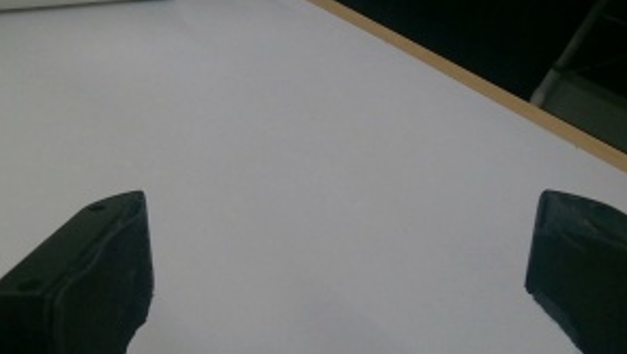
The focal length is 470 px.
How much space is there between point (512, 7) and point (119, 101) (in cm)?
170.0

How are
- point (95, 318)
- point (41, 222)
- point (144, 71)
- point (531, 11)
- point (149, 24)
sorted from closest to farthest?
point (95, 318) → point (41, 222) → point (144, 71) → point (149, 24) → point (531, 11)

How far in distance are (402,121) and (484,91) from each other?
18.5cm

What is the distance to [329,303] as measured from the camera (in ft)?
0.664

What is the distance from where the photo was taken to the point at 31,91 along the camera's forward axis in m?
0.260

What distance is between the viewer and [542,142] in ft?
1.278

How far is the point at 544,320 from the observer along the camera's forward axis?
22.9cm

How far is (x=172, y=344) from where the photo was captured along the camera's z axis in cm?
16.9

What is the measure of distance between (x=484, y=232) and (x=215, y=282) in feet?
0.526

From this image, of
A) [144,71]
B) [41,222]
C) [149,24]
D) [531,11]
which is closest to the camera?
[41,222]

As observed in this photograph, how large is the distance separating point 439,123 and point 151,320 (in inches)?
10.55

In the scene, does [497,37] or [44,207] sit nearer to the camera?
[44,207]

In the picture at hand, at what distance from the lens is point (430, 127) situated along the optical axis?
0.357m

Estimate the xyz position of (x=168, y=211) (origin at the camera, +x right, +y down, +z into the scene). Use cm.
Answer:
(-6.9, 1.6, 21.9)

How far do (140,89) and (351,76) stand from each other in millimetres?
174

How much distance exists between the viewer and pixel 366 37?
0.471 metres

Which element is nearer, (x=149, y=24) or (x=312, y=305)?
(x=312, y=305)

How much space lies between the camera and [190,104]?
0.294 metres

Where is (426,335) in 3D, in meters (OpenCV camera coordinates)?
(0.049, 0.069, 0.203)

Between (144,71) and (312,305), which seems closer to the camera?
(312,305)

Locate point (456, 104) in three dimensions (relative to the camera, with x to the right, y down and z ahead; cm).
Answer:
(12.2, -6.3, 40.5)

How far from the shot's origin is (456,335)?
20.8 centimetres

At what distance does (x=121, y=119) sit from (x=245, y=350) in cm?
15.7
